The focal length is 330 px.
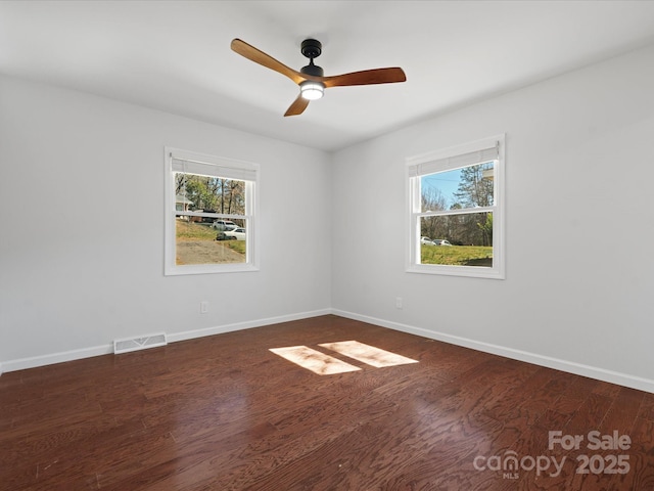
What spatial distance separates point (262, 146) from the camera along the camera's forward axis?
14.8 feet

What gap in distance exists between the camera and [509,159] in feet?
10.6

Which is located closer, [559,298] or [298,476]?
[298,476]

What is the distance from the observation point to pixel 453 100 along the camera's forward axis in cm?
339

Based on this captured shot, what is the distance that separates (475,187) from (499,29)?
1647 mm

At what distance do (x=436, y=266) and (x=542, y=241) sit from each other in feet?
3.80

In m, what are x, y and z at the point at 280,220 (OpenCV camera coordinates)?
(-0.66, -0.36, 4.71)

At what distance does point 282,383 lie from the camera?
2635mm

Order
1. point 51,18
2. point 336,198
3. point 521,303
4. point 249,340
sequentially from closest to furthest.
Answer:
point 51,18, point 521,303, point 249,340, point 336,198

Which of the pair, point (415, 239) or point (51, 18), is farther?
point (415, 239)

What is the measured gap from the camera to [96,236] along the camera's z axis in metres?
3.29

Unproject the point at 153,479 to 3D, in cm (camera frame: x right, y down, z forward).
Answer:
(-81, 109, 155)

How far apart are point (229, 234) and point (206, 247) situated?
331 millimetres

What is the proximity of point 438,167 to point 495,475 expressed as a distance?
308cm

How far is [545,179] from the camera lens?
9.79 ft

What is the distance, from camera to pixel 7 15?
2.16 metres

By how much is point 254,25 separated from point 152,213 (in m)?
2.29

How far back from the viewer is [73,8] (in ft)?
6.90

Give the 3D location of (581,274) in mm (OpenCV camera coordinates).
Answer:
(2136, 244, 2777)

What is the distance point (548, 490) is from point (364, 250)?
3466mm

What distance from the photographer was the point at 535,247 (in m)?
3.04

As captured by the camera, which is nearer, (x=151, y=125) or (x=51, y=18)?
(x=51, y=18)

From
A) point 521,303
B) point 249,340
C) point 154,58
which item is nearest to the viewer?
point 154,58
